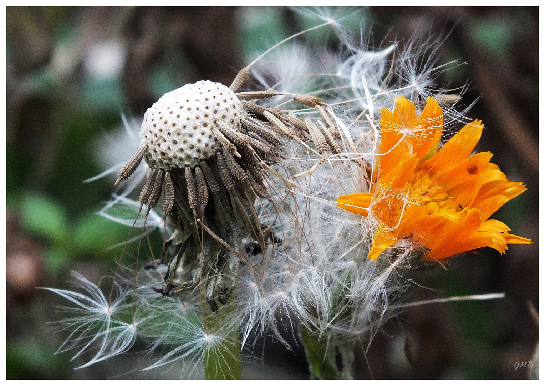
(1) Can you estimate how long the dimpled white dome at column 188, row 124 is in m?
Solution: 0.012
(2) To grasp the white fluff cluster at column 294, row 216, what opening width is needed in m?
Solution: 0.051
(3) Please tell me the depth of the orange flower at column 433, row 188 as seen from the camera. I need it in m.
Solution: 0.072
